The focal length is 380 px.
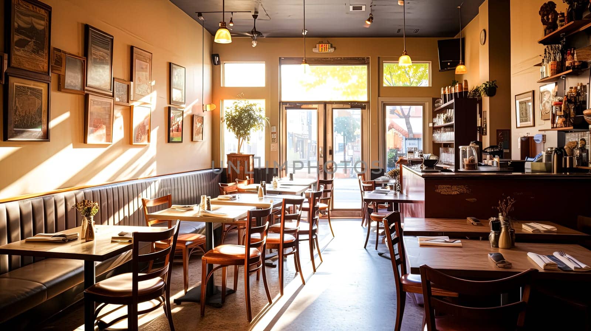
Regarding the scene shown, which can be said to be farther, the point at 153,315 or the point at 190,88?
the point at 190,88

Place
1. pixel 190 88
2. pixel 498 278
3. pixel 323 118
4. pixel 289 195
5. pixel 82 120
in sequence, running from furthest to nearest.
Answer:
1. pixel 323 118
2. pixel 190 88
3. pixel 289 195
4. pixel 82 120
5. pixel 498 278

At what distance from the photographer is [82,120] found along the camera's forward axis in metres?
4.64

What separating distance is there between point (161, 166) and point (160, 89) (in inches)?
52.5

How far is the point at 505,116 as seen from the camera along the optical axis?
23.0 ft

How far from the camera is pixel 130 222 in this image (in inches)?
205

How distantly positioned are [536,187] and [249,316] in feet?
9.96

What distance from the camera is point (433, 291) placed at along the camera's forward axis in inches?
114

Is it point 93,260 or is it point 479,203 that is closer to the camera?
point 93,260

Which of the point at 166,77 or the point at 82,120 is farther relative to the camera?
the point at 166,77

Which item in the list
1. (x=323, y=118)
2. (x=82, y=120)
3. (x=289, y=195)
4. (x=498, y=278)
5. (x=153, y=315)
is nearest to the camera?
(x=498, y=278)

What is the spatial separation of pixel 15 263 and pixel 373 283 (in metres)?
3.65

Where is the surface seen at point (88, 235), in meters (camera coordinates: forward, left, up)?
(3.11, 1.69, -0.57)

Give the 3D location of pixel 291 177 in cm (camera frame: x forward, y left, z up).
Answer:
(783, 9, -25)

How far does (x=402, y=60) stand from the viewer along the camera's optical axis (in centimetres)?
659

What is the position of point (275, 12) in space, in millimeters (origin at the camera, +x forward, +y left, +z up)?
(7586, 392, 3034)

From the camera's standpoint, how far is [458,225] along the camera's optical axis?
11.4 ft

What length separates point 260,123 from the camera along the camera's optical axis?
8695 millimetres

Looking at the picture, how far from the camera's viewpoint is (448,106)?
609 cm

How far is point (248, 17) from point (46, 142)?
16.5 ft

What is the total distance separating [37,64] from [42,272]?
6.86 feet

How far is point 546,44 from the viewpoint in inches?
179

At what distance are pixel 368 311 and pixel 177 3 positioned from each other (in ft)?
20.5
